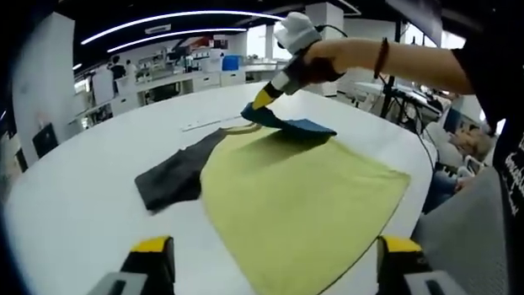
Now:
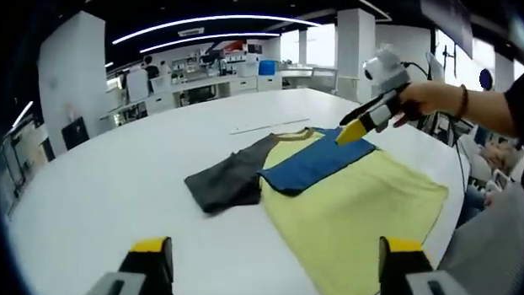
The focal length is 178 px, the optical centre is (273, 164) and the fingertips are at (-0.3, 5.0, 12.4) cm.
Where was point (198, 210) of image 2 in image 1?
[144, 208]
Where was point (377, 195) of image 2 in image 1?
[329, 185]
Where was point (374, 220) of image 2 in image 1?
[323, 213]
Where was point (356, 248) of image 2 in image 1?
[298, 243]
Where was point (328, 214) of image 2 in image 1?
[269, 208]
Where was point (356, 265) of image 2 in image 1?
[297, 261]
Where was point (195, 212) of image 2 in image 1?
[141, 211]
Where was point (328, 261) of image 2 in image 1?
[265, 258]
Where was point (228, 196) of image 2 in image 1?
[169, 193]
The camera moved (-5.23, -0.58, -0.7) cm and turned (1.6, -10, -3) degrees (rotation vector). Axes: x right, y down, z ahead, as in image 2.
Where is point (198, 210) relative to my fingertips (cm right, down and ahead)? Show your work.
Match in image 1: (144, 208)
Lens distortion: too large to triangulate
Depth by eye ≈ 27.2 cm
Right of the camera ≈ -12.5 cm
Down from the camera ≈ 7.8 cm
From the fingertips = (right, down, depth) - fingertips = (-12.5, 7.8, 27.2) - (-0.3, 5.0, 12.4) = (-12.2, 2.8, 14.8) cm
Is that point where the fingertips would close? no
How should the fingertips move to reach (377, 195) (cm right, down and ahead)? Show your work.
Match in image 1: (329, 185)
Lens distortion: too large to triangulate
Depth by eye ≈ 28.9 cm
Right of the camera ≈ 19.6 cm
Down from the camera ≈ 5.8 cm
From the fingertips = (right, down, depth) - fingertips = (19.6, 5.8, 28.9) - (-0.3, 5.0, 12.4) = (19.9, 0.8, 16.5) cm
Is that point where the fingertips would close? no
